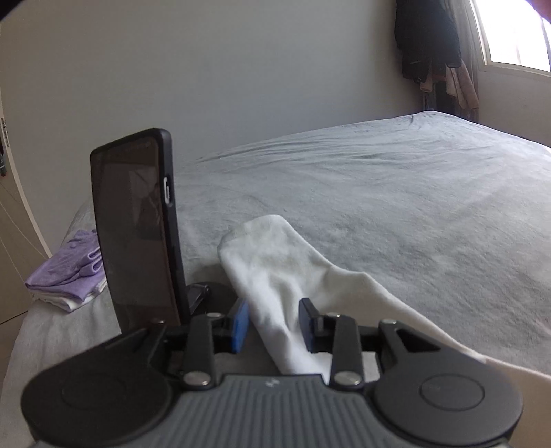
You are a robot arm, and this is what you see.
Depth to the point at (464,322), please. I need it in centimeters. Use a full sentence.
Looking through the camera, the point at (464,322) is about 14.3 cm away.
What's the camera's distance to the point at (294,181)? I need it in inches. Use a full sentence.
The camera sees the point at (294,181) at a depth of 17.8 in.
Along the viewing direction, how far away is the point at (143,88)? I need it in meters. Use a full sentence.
The z-distance from the camera to the point at (143,88) is 1.056 m.
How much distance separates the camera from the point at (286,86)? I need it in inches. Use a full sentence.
The estimated depth of the point at (286,86) from the camera is 53.7 in.
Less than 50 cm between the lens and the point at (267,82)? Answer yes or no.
no
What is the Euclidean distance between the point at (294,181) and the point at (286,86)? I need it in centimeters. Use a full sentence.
A straight line from the point at (294,181) to the point at (286,86) would be 124.2 cm long.
